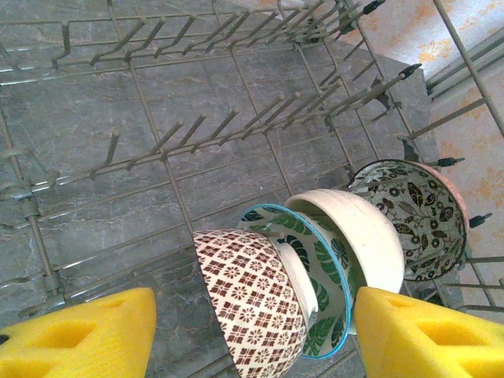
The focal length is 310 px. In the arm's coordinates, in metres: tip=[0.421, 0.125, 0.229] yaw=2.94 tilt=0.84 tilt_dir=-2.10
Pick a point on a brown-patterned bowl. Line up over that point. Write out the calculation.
Brown-patterned bowl: pixel (256, 305)
Spot straight below the gripper: (206, 298)
Error right in the picture: about 0.028 m
Error up in the picture: about -0.004 m
Picture right, in the arm's axes = (cos(yaw), sin(yaw)) = (cos(2.94), sin(2.94)) = (-0.980, 0.200)
Picture up, in the arm's axes = (-sin(yaw), cos(yaw)) = (-0.200, -0.980)
Move = error right * picture right + error up * picture up = 0.028 * (-0.980, 0.200) + (-0.004) * (-0.200, -0.980) = (-0.027, 0.010) m
New position = tip + move = (0.421, 0.125) + (-0.027, 0.010) = (0.394, 0.135) m
Distance to move = sqrt((-0.027)^2 + 0.010^2) = 0.029 m
Lined up before moving (within 0.02 m)? 0.029 >= 0.02, so no
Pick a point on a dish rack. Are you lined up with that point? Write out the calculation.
Dish rack: pixel (107, 84)
Spot straight below the gripper: (206, 298)
Error right in the picture: about -0.090 m
Error up in the picture: about 0.204 m
Picture right, in the arm's axes = (cos(yaw), sin(yaw)) = (cos(2.94), sin(2.94)) = (-0.980, 0.200)
Picture up, in the arm's axes = (-sin(yaw), cos(yaw)) = (-0.200, -0.980)
Move = error right * picture right + error up * picture up = -0.090 * (-0.980, 0.200) + 0.204 * (-0.200, -0.980) = (0.047, -0.218) m
New position = tip + move = (0.421, 0.125) + (0.047, -0.218) = (0.468, -0.093) m
Distance to move = sqrt(0.047^2 + (-0.218)^2) = 0.223 m
Lined up (within 0.02 m)? 0.223 >= 0.02, so no
